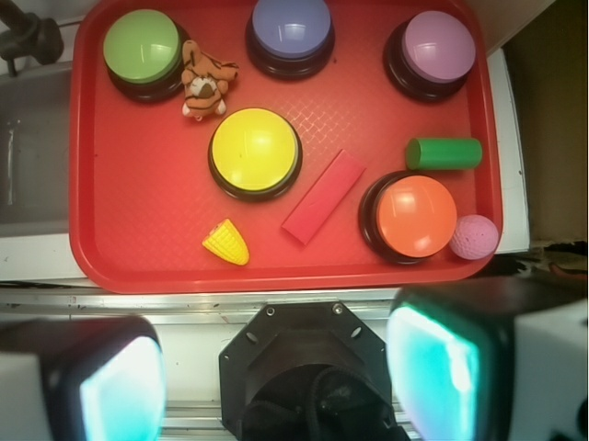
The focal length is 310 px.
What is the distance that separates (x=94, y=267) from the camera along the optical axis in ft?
0.895

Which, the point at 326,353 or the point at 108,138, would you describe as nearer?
the point at 326,353

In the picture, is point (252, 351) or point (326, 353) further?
point (252, 351)

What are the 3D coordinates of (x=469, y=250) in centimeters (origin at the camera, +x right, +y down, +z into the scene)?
(17.5, 2.3, 27.2)

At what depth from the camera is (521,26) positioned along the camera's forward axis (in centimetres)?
25.2

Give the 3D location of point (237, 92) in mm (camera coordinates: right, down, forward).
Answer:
(-41, -129, 291)

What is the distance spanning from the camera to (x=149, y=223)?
286 mm

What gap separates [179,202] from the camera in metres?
0.287

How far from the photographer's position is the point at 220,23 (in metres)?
0.293

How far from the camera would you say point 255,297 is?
28.3 centimetres

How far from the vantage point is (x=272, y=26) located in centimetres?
26.2

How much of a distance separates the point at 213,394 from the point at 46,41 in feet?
1.272

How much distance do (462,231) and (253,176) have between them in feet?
0.645

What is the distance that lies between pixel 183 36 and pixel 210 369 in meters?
0.310

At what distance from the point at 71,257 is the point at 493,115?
443 millimetres

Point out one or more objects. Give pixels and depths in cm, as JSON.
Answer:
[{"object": "yellow button", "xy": [256, 150], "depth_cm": 25.4}]

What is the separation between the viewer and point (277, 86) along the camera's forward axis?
0.292 metres
